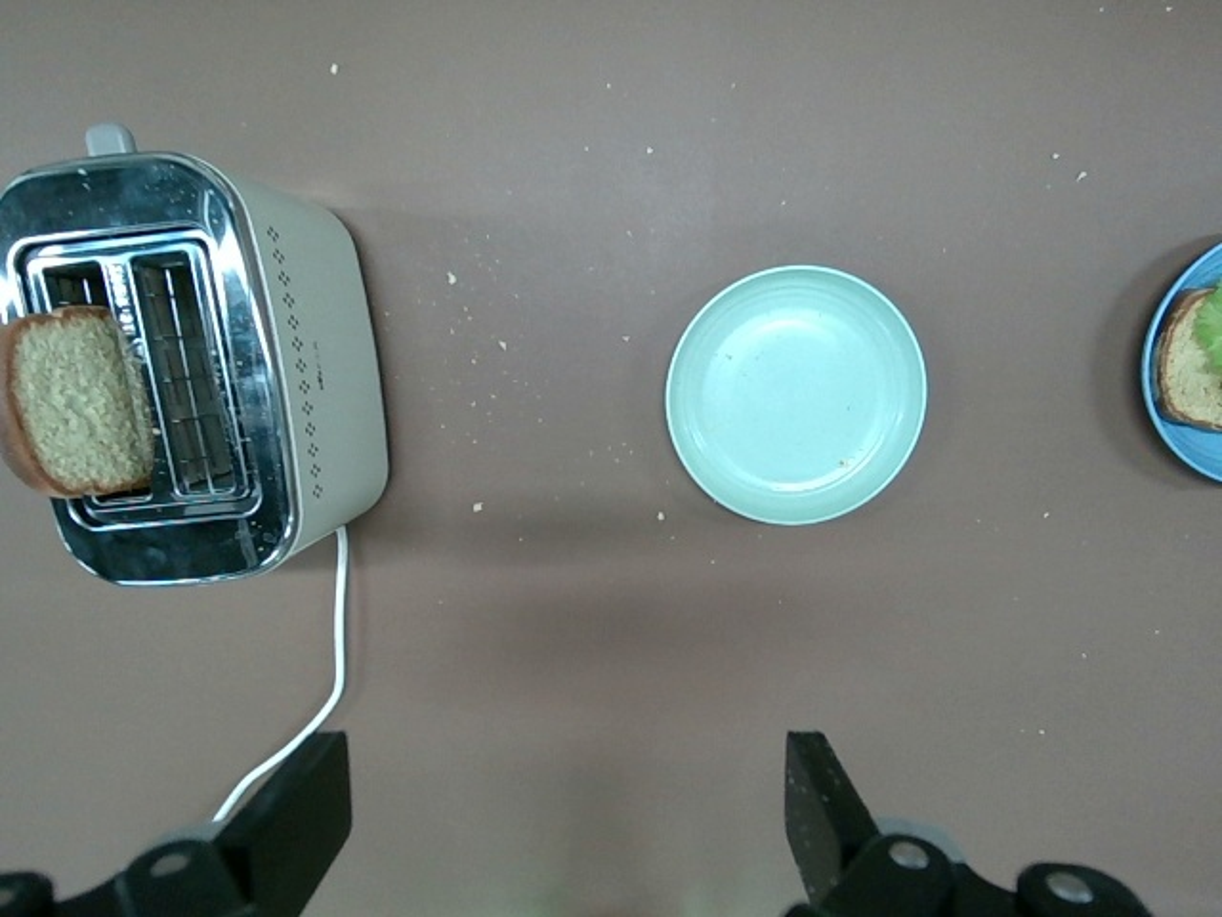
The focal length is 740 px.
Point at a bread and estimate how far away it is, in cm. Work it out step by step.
Location: (73, 400)
Edges: (77, 306), (77, 495)
Span in pixels = 495 - 306 = 189 px
Real span ≈ 10.7 cm
Distance from the camera = focal length × real span / span in pixels = 740 × 10.7 / 189 = 41.9 cm
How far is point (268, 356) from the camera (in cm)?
42.1
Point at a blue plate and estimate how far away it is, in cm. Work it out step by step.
Location: (795, 383)
Edges: (667, 395), (925, 395)
Span in pixels = 925 - 667 = 258 px
Real span ≈ 19.6 cm
Distance from the camera = focal length × real span / span in pixels = 740 × 19.6 / 258 = 56.2 cm
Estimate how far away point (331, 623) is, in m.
0.64
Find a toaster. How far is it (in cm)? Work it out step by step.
Location: (226, 277)
Edges: (148, 153), (242, 576)
Span in pixels = √((242 - 148)² + (576 - 153)²) = 433 px
Real span ≈ 24.4 cm
Distance from the camera = focal length × real span / span in pixels = 740 × 24.4 / 433 = 41.7 cm
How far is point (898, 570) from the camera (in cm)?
60.9
